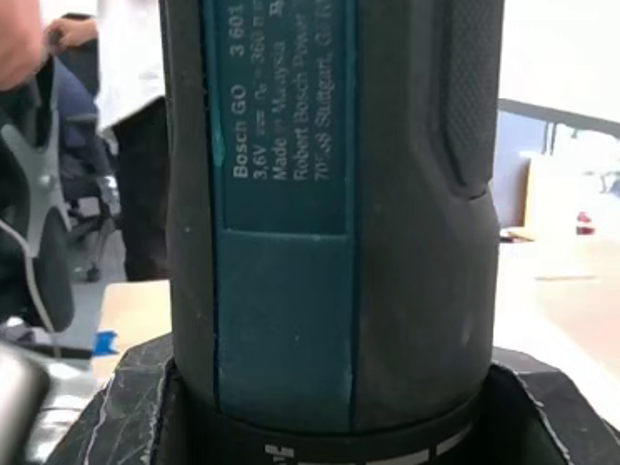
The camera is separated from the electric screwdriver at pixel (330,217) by 0.06 m.
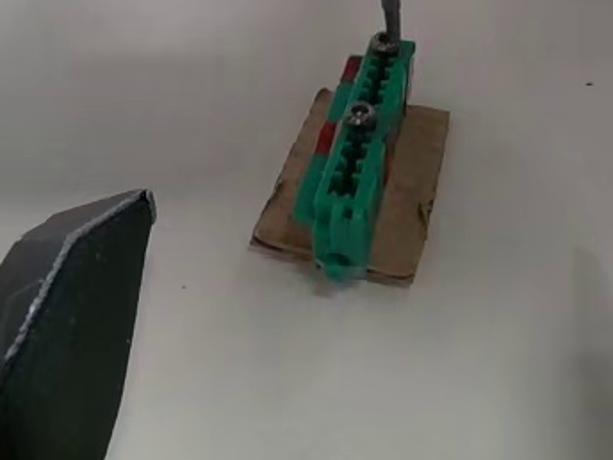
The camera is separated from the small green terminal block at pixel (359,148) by 0.11 m.
